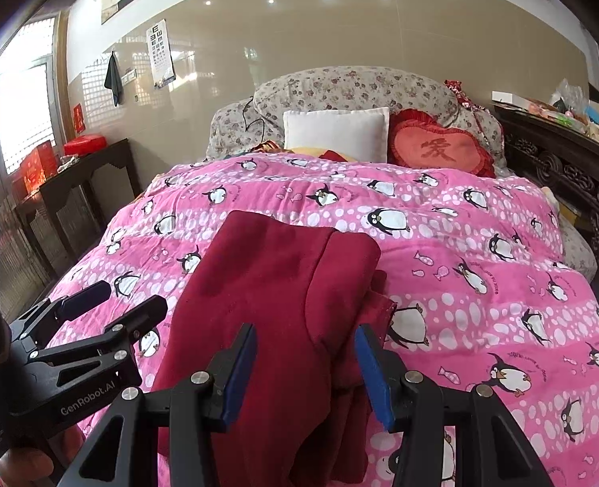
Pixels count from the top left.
how far away is pixel column 102, row 259 from the camera in this shot
Reply in plain English.
=> 34.1 cm.
delta depth pixel column 385, row 114 vs pixel column 244, row 364? Reply in plain English.
=> Looks like 71.6 cm.
checking depth order, pixel column 385, row 76 or pixel column 100, row 306 nearer the camera? Reply in plain English.
=> Pixel column 100, row 306 is the nearer one.
Which is nearer to the camera, would you say: pixel column 325, row 165 or pixel column 153, row 211? Reply in plain English.
=> That's pixel column 153, row 211.
